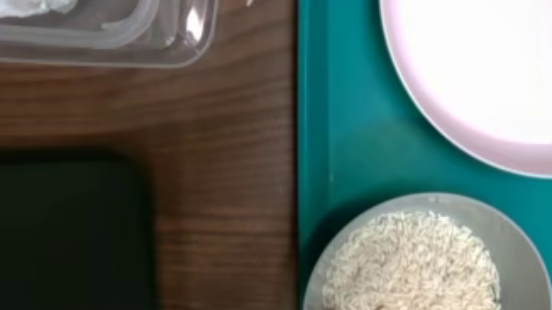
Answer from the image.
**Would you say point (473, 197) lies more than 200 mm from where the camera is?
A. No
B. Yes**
B

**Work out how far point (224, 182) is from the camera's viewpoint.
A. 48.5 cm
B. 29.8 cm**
B

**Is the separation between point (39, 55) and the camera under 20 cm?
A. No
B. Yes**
A

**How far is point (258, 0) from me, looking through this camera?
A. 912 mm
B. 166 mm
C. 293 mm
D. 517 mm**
C

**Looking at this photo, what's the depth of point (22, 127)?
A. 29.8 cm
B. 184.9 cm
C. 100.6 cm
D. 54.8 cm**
A

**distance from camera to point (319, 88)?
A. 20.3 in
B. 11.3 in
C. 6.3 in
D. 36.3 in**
B

